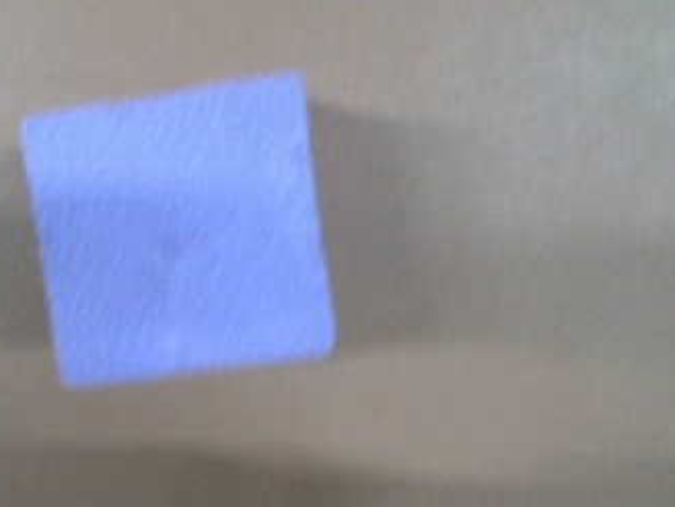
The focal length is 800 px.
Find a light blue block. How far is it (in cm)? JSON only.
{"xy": [173, 198], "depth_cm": 16.6}
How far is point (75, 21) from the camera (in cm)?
21.9
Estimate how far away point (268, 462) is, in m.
0.228
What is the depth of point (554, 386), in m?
0.221
